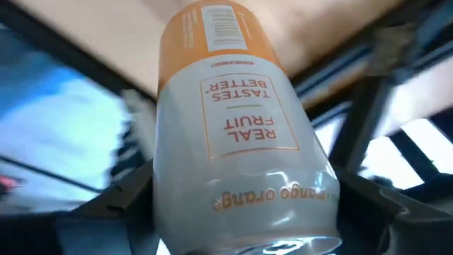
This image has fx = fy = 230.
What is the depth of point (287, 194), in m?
0.063
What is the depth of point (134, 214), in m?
0.062
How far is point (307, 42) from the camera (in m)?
0.217
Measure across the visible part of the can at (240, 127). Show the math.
Actual span ≈ 5.6 cm
Edge pixels: (157, 127), (311, 127)
Span in the image = 311 - 157 = 154 px
